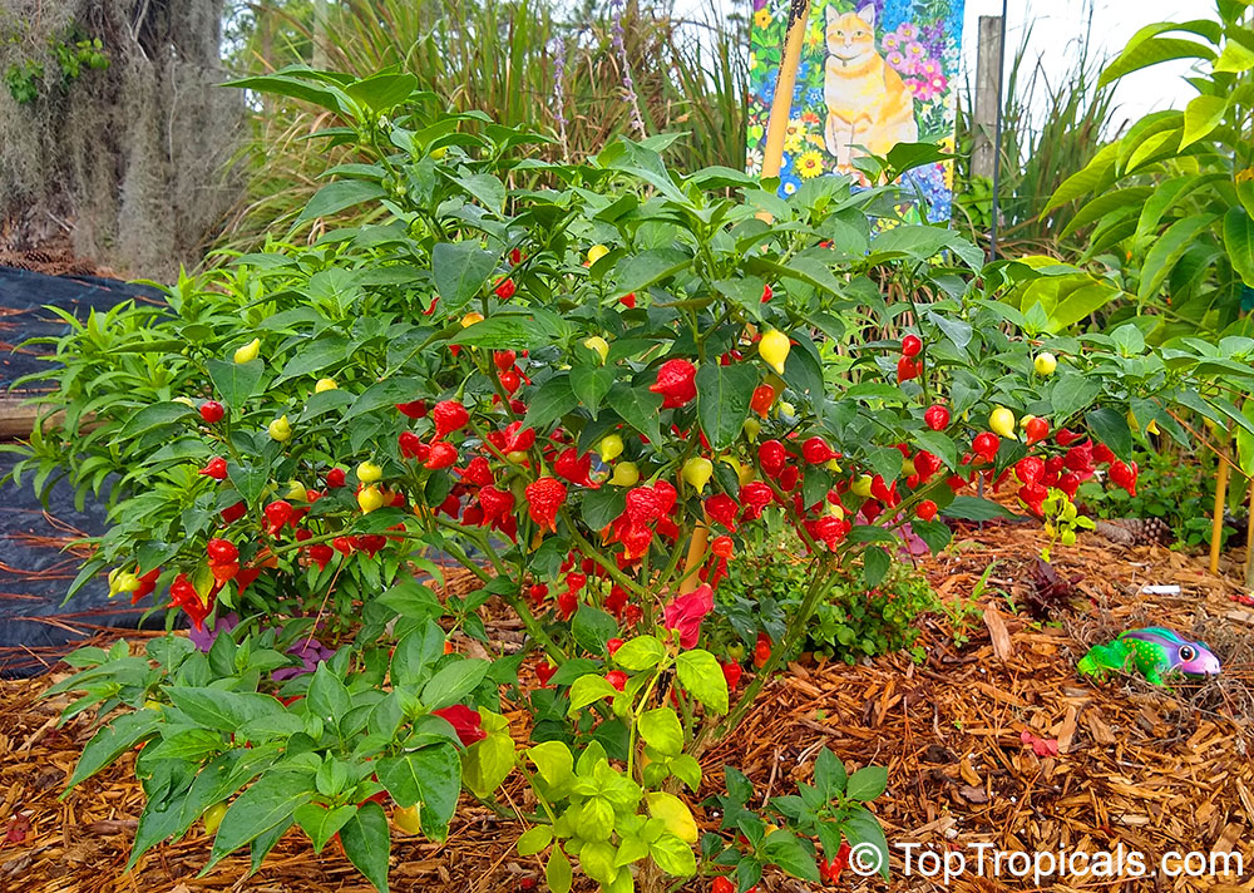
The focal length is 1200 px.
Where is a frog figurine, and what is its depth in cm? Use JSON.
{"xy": [1150, 656], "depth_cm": 115.6}
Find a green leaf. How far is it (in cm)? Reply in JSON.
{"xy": [1153, 57], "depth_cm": 129.8}
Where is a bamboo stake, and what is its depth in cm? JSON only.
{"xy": [1219, 511], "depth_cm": 136.3}
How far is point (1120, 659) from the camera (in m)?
1.173
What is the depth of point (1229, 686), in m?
1.139
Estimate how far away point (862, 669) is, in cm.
119.1
